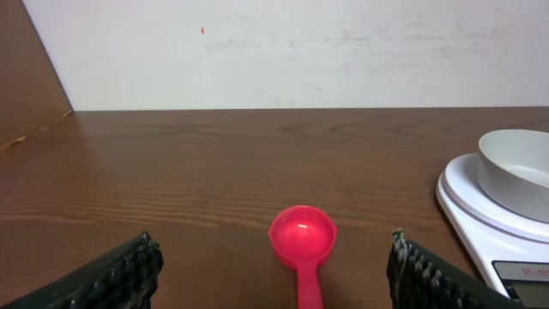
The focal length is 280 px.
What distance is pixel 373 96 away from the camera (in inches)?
22.95

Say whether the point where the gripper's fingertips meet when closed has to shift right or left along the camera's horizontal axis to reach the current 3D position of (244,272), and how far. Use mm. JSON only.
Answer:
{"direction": "left", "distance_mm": 31}

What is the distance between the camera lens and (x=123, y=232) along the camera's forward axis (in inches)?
12.77

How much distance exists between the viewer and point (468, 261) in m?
0.27

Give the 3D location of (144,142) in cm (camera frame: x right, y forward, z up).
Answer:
(-24.3, 51.0, 2.3)

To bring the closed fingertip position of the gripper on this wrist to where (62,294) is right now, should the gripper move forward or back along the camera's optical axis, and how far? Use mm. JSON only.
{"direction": "back", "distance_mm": 37}

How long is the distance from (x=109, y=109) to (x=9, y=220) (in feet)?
1.17

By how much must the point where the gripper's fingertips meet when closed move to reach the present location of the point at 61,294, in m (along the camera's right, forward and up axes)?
(-0.044, -0.037, 0.004)

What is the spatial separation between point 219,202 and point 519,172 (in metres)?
0.36

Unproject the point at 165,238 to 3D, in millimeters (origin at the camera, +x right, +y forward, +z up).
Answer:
(-125, 313, -94)

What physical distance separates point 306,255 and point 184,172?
0.782 feet

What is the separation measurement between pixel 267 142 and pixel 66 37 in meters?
0.48

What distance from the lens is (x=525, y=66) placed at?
530 mm

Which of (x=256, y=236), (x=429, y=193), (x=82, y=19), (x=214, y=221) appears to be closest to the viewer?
(x=256, y=236)

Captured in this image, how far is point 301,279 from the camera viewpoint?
23.7 centimetres

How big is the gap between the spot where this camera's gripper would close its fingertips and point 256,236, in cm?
22.2

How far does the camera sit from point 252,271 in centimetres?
27.2

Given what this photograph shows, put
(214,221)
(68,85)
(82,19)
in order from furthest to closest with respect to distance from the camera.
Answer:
(68,85) > (82,19) > (214,221)

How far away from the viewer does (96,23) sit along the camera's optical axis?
0.55 m

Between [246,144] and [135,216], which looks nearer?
[135,216]

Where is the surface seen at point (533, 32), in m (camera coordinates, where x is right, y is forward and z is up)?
(0.464, 0.499, 0.222)

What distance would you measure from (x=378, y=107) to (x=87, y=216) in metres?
0.55

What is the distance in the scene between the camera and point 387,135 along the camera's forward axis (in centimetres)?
48.9

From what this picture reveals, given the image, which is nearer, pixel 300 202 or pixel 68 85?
pixel 300 202

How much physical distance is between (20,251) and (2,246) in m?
0.03

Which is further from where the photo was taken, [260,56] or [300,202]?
[260,56]

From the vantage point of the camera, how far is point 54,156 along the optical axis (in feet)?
1.59
